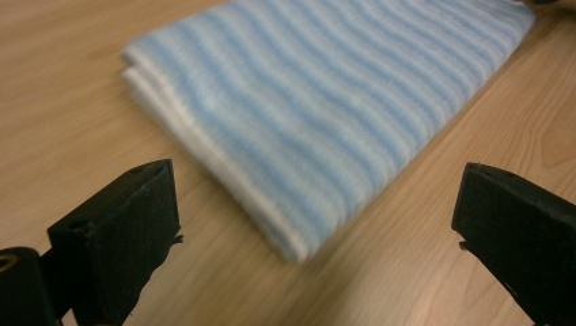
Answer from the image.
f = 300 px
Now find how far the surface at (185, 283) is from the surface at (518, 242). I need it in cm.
11.3 centimeters
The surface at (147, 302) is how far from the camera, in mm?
115 millimeters
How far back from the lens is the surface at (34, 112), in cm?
15.0 centimeters
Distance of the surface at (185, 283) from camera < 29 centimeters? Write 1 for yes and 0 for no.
1
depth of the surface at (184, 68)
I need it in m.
0.148 meters
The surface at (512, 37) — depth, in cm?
22.0 centimeters
